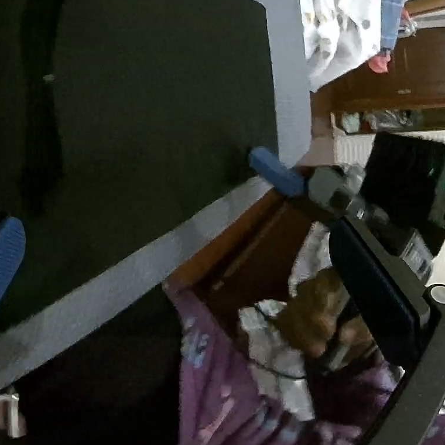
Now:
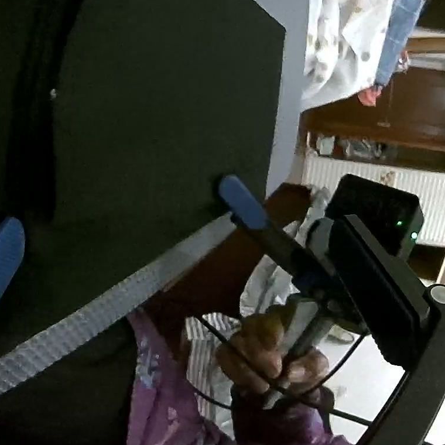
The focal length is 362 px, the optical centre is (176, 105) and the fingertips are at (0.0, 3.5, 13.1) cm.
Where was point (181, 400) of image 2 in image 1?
[233, 378]
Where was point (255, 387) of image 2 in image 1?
[311, 351]
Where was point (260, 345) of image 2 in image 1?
[313, 307]
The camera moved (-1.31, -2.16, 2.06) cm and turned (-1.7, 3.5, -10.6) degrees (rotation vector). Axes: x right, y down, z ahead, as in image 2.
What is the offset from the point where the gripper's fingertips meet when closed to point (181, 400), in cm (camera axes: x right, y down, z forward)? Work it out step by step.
Match in image 1: (233, 378)
Lens distortion: too large to triangulate
Estimated depth: about 23.2 cm
Right of the camera: about 0.4 cm
Down from the camera: about 25.2 cm
Offset = (right, down, depth) - fingertips = (0.4, 25.2, 23.2) - (0.0, 3.5, 13.1) = (0.4, 21.7, 10.1) cm
Between the fingers? no
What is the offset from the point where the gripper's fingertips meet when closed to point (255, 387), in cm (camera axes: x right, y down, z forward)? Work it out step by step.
Match in image 1: (311, 351)
Lens distortion: too large to triangulate
Estimated depth: about 20.8 cm
Right of the camera: about 6.0 cm
Down from the camera: about 21.5 cm
Offset = (right, down, depth) - fingertips = (6.0, 21.5, 20.8) - (0.0, 3.5, 13.1) = (6.0, 18.0, 7.7) cm
Between the fingers? no
